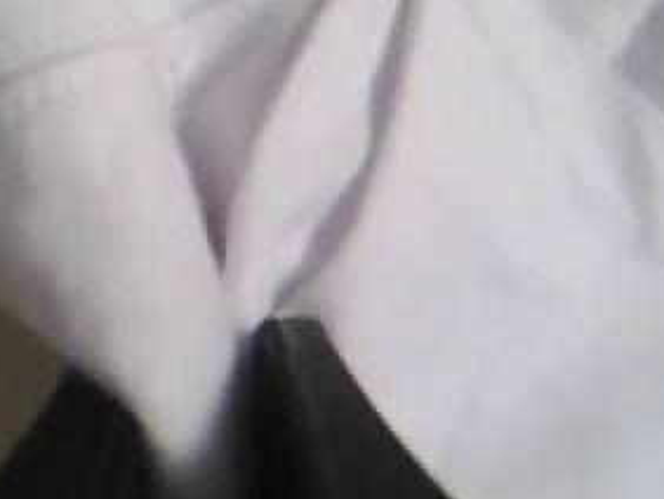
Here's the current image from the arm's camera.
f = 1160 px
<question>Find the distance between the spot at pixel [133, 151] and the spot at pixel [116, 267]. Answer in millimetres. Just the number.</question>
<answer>12</answer>
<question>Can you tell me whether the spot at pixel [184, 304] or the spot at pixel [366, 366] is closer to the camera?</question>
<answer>spot at pixel [184, 304]</answer>
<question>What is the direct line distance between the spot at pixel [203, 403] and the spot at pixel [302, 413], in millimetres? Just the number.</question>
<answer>10</answer>
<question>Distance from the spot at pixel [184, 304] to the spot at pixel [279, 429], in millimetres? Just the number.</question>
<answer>14</answer>
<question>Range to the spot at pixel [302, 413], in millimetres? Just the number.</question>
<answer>97</answer>
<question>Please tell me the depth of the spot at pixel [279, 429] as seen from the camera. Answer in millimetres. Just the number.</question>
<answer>99</answer>
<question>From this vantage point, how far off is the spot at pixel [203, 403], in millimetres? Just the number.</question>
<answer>103</answer>
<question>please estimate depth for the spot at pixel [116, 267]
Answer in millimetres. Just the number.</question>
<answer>103</answer>
